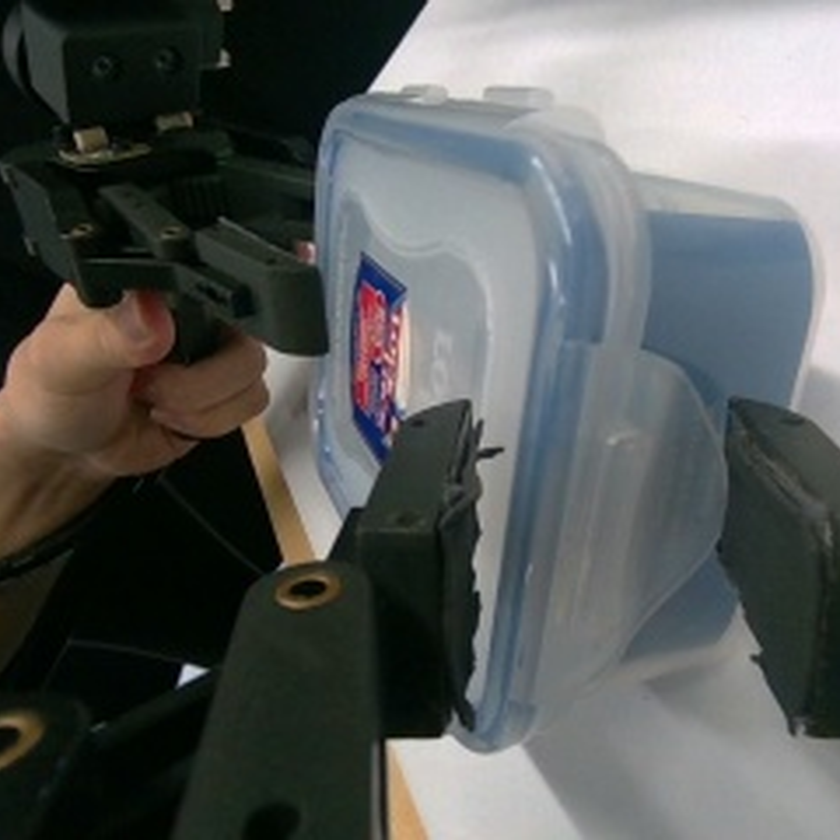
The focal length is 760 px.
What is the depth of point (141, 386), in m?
0.269
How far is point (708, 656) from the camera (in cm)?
14.0
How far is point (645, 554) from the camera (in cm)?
9.6
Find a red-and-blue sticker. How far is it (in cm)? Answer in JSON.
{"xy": [376, 351], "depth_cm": 16.8}
